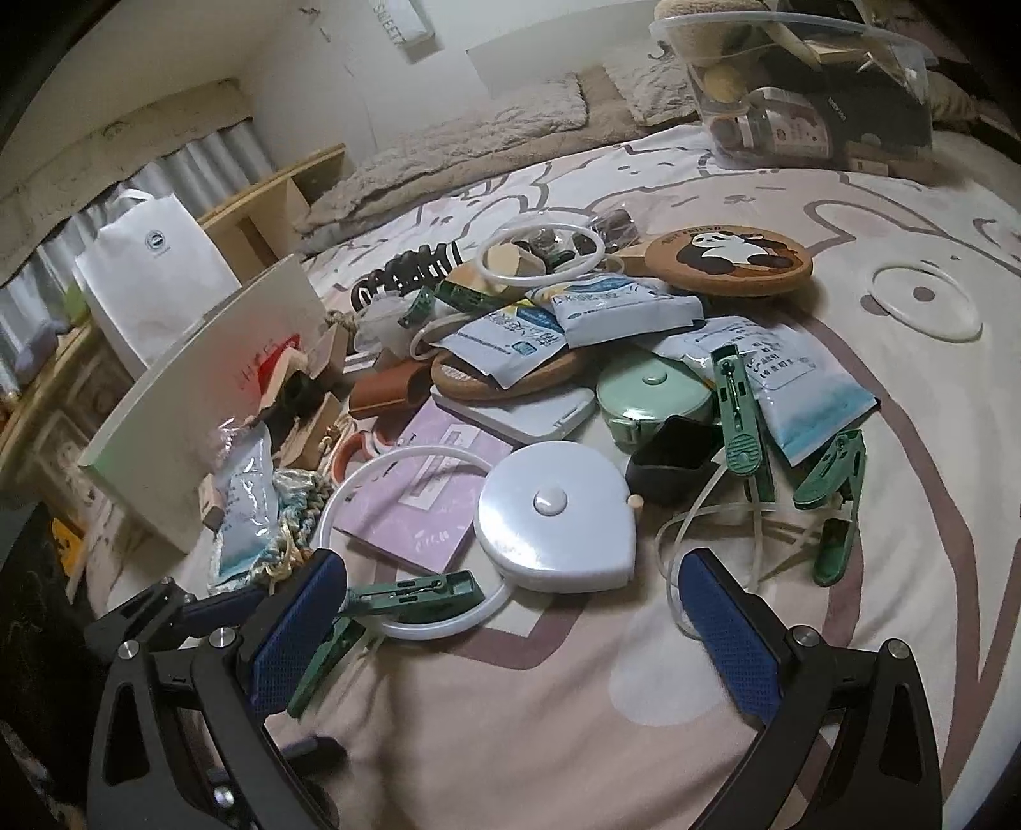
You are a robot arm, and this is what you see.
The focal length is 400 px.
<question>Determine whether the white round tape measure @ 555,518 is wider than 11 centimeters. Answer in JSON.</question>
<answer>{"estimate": false}</answer>
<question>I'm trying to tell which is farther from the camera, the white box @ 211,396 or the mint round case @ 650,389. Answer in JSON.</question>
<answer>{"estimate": "white box"}</answer>
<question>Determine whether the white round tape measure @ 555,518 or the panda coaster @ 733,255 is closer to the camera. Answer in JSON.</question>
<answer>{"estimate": "white round tape measure"}</answer>
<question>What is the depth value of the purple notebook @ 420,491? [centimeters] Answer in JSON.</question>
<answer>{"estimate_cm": 16.4}</answer>
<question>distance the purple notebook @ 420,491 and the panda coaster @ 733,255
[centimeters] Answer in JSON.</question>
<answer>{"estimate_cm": 19.2}</answer>
